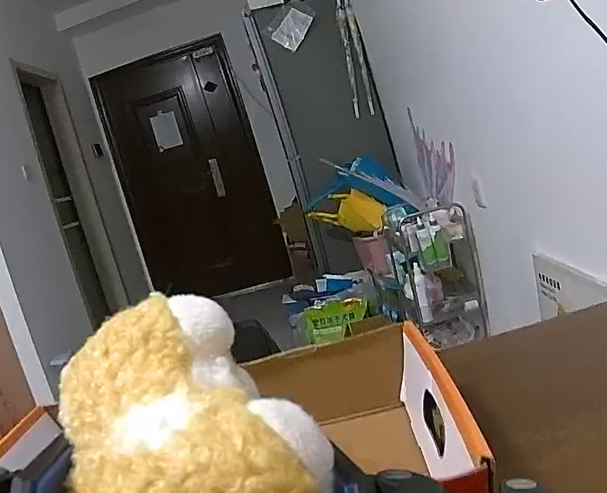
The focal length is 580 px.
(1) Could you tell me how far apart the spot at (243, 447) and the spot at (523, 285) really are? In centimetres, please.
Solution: 161.3 centimetres
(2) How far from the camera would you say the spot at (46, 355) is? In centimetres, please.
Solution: 271.9 centimetres
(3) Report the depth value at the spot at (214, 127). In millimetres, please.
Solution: 4686 millimetres
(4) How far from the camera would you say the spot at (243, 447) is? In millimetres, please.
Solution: 97 millimetres
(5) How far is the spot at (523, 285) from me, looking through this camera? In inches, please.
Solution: 61.9 inches
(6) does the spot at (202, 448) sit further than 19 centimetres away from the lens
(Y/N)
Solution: N
